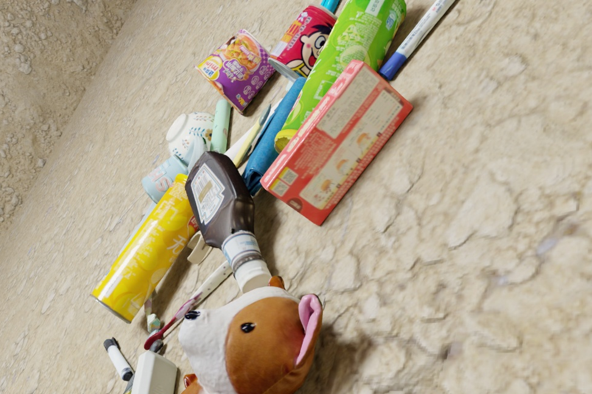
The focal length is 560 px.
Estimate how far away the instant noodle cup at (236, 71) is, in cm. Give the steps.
Edge pixels: (196, 66), (243, 114)
Actual size across the line of sight ≈ 10.7 cm
Size in pixels = √((243 - 196)² + (114 - 66)²) = 67 px
Depth = focal length · actual size / size in pixels = 560 · 10.7 / 67 = 89.4 cm
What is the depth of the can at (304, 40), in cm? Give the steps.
Edge pixels: (338, 0), (286, 77)
Actual size across the line of sight ≈ 12.7 cm
Size in pixels = √((338 - 286)² + (77 - 0)²) = 93 px
Depth = focal length · actual size / size in pixels = 560 · 12.7 / 93 = 76.5 cm
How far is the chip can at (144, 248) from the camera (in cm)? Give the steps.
Edge pixels: (187, 176), (98, 301)
Actual size across the line of sight ≈ 21.5 cm
Size in pixels = √((187 - 98)² + (301 - 176)²) = 153 px
Depth = focal length · actual size / size in pixels = 560 · 21.5 / 153 = 78.7 cm
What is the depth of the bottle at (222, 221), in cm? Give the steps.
Edge pixels: (203, 154), (253, 289)
Actual size across the line of sight ≈ 16.7 cm
Size in pixels = √((253 - 203)² + (289 - 154)²) = 144 px
Depth = focal length · actual size / size in pixels = 560 · 16.7 / 144 = 64.9 cm
